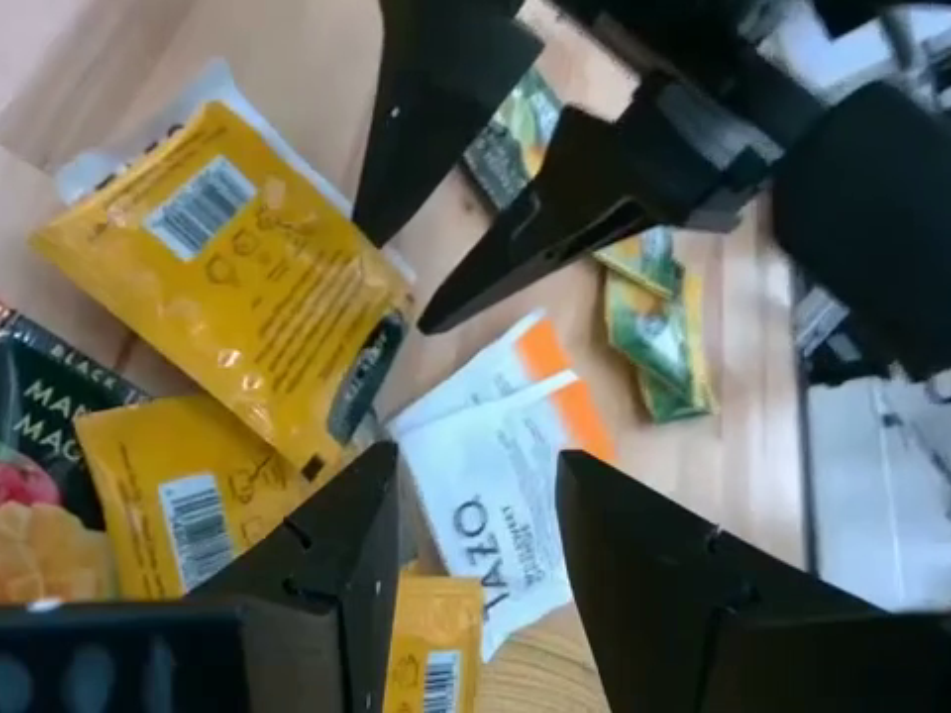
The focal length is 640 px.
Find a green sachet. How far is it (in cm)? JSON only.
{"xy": [636, 256], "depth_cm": 26.5}
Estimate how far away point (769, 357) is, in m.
0.357
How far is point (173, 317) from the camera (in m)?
0.131
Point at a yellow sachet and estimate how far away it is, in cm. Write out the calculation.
Pixel: (211, 246)
Endpoints: (125, 172), (376, 387)
Size in the image = sqrt((376 - 125)**2 + (387 - 172)**2) = 330 px
Actual size ~ 7.4 cm
Depth = focal length * actual size / size in the image = 640 * 7.4 / 330 = 14.4 cm
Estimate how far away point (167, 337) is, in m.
0.129
